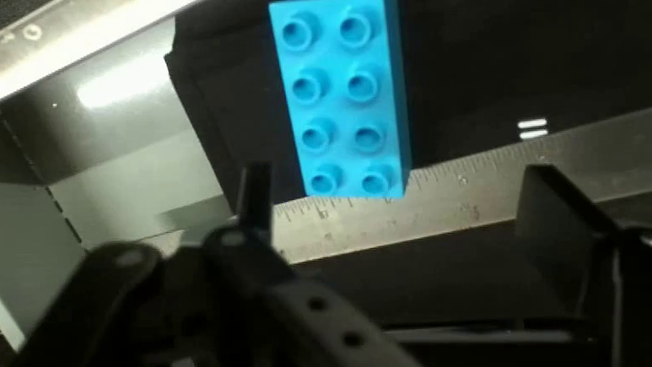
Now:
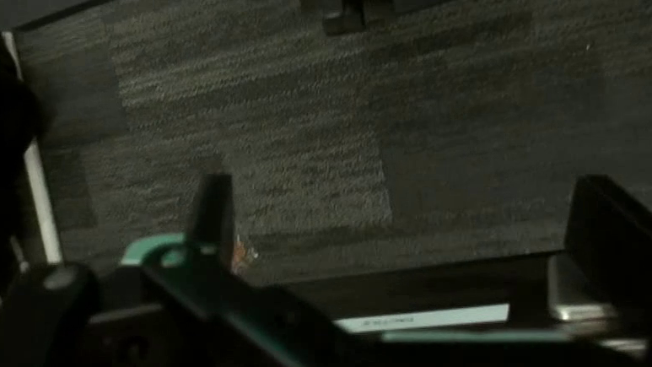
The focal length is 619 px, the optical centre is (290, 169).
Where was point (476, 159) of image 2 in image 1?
out of view
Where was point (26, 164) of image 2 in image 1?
out of view
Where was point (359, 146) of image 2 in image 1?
out of view
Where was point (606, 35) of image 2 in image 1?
out of view
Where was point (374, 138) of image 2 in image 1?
out of view
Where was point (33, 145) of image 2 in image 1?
out of view
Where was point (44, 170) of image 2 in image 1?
out of view
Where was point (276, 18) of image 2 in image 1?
out of view
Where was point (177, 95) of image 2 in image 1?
out of view
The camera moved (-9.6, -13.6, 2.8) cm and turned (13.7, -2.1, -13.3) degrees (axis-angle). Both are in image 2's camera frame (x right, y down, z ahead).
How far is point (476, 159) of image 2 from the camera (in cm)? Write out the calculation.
Match in image 1: out of view, so can't triangulate
Depth: about 105.9 cm
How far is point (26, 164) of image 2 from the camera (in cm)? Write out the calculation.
Match in image 1: out of view, so can't triangulate
Depth: about 140.8 cm
